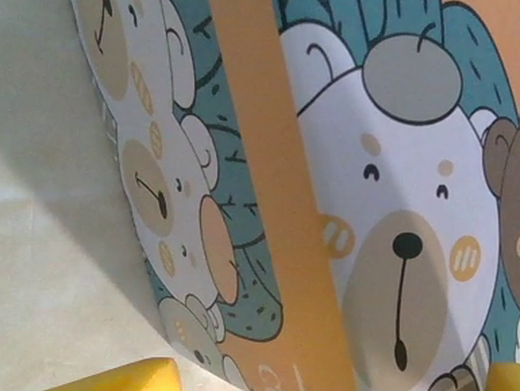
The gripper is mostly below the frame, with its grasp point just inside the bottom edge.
Across and up/down, how far is the box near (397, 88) from where the TCP is pointing?
Options: right 0.9 cm, up 5.2 cm | right 0.9 cm, down 5.2 cm
=> right 0.9 cm, up 5.2 cm
